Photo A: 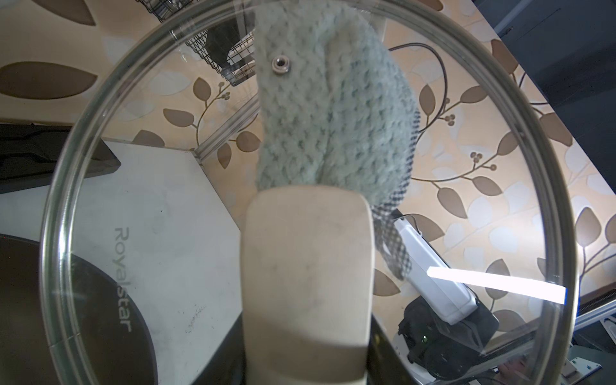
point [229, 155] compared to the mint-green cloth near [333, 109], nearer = mint-green cloth near [333, 109]
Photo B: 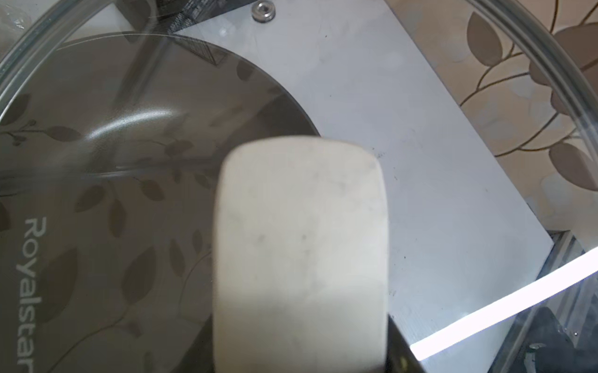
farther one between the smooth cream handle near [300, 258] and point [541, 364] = point [541, 364]
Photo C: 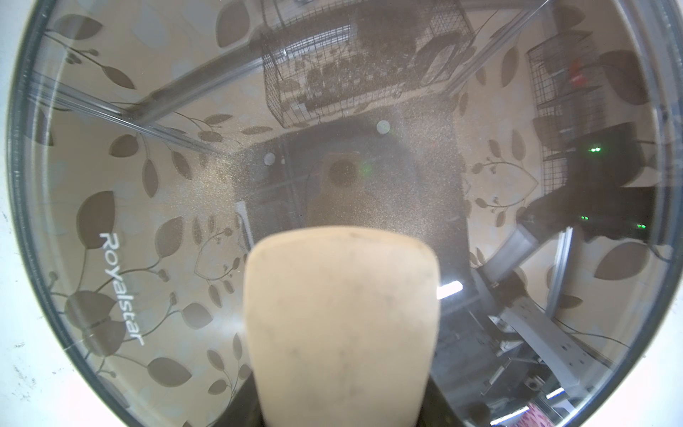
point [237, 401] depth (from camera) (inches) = 3
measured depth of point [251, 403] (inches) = 3
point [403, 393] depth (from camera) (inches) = 3
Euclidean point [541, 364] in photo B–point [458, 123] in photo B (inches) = 15
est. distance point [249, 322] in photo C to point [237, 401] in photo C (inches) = 1
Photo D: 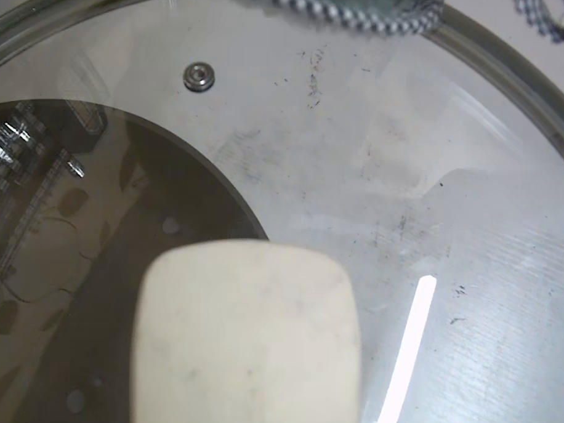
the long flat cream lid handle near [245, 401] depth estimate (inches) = 3
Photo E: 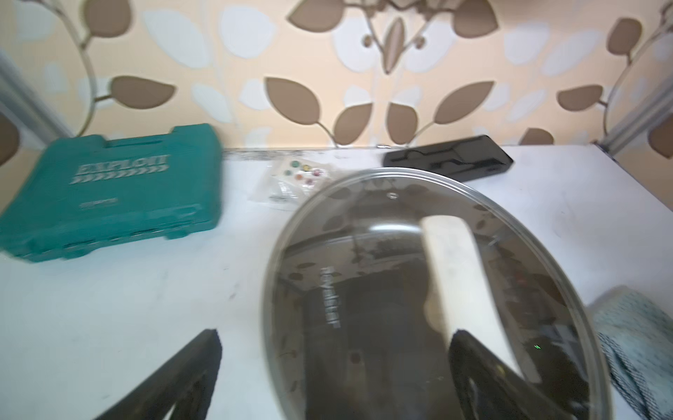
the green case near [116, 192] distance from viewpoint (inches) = 13
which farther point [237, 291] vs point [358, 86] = point [358, 86]
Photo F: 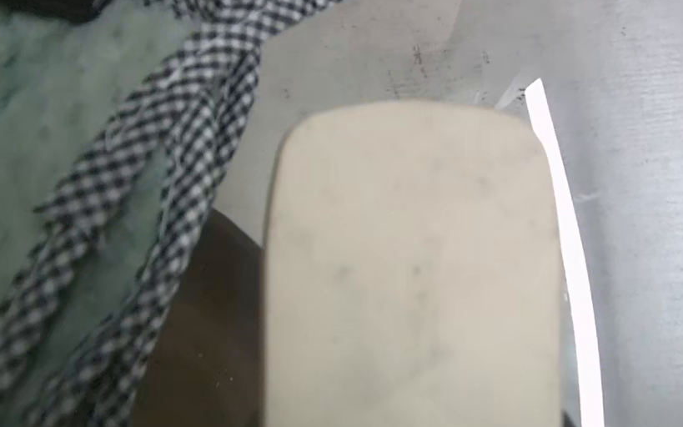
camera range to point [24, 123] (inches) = 4
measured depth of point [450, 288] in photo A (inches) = 12
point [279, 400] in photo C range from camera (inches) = 3
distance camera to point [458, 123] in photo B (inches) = 24
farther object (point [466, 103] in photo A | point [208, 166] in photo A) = point [208, 166] in photo A
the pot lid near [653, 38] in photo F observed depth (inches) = 11
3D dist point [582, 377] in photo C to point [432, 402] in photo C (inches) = 7
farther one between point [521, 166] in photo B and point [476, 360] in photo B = point [521, 166] in photo B
